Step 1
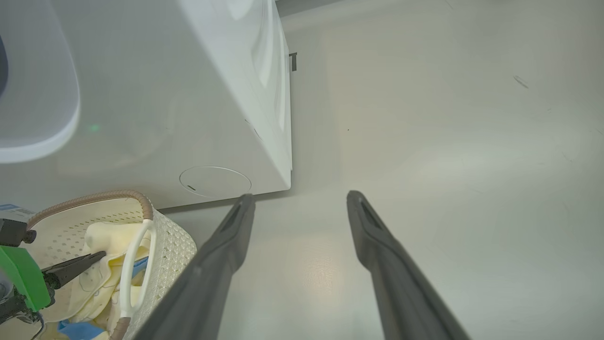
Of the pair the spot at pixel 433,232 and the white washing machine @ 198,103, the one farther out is the spot at pixel 433,232.
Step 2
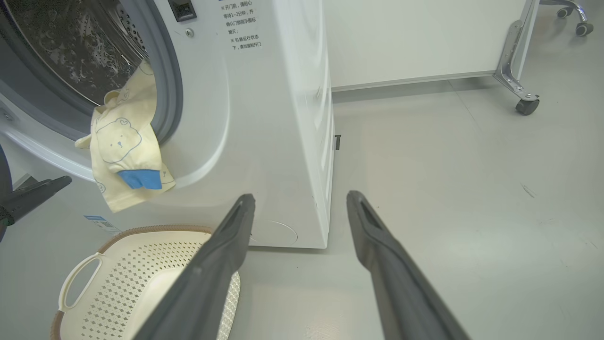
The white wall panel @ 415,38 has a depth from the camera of 28.9 in.
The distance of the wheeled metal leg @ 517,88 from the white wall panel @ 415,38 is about 14.3 in.
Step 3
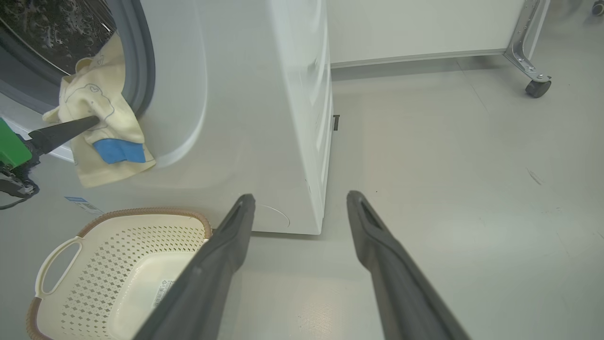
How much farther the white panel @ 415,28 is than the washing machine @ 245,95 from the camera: 18.4 in.
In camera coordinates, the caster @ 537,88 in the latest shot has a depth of 25.4 in.
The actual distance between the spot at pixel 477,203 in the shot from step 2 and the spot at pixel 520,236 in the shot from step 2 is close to 4.0 in.
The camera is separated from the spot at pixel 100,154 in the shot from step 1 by 11.3 in.
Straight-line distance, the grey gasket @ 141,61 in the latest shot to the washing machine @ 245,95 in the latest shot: 4.8 in.
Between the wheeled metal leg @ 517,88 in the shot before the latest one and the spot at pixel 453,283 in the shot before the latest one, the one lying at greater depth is the wheeled metal leg @ 517,88 in the shot before the latest one.
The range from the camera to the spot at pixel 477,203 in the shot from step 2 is 20.8 in.
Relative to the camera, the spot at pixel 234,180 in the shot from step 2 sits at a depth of 14.4 in.
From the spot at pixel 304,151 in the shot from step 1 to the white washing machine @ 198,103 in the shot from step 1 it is 10.4 in.
